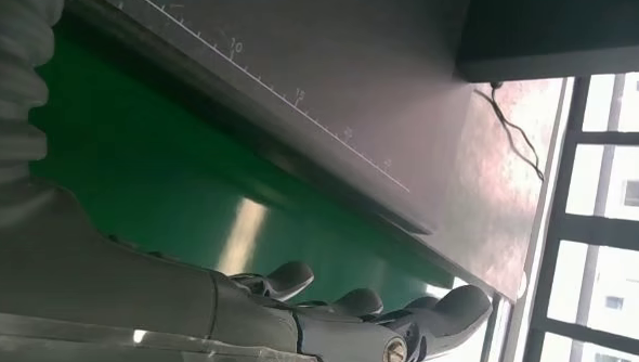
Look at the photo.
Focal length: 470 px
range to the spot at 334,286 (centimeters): 43
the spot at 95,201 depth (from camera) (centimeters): 27
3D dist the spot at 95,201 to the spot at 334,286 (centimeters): 22
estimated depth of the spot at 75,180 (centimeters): 27
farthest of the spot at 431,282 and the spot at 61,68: spot at 431,282
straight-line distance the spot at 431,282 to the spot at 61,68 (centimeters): 43
